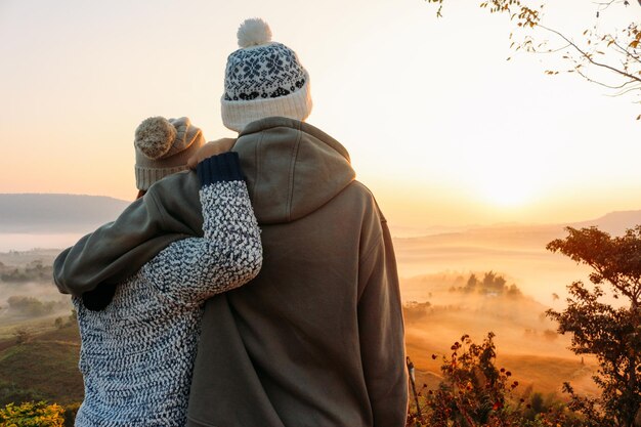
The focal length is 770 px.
Prompt: width of the knit beanie hat at 263,80?
A. 0.7ft
B. 0.4ft
C. 2.3ft
D. 1.3ft
Response: A

Prompt: Quick one: depth of the knit beanie hat at 263,80?
A. 11.2ft
B. 6.4ft
Response: B

